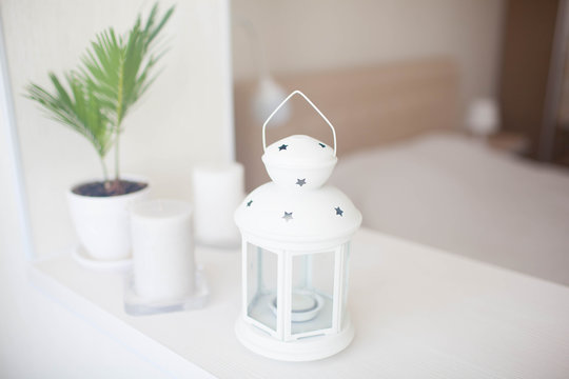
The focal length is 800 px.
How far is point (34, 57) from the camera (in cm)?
93.8
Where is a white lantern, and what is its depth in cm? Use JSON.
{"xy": [296, 253], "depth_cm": 78.3}
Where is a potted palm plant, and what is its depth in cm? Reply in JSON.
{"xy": [102, 126], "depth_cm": 95.1}
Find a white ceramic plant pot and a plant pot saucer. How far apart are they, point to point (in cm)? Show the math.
White ceramic plant pot: at (104, 221), depth: about 94.5 cm
Plant pot saucer: at (100, 263), depth: about 95.8 cm
Gap in the image plane: about 5.1 cm
Depth gap = 95.8 - 94.5 = 1.3 cm
Straight-line distance = sqrt(gap in the image plane^2 + depth gap^2) = sqrt(5.1^2 + 1.3^2) = 5.3 cm
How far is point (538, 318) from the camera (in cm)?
88.9
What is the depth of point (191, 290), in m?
0.913
